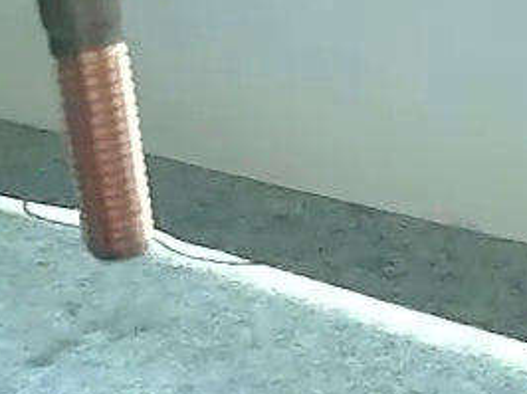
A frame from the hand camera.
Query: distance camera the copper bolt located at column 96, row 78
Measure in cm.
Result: Roughly 10.3 cm.
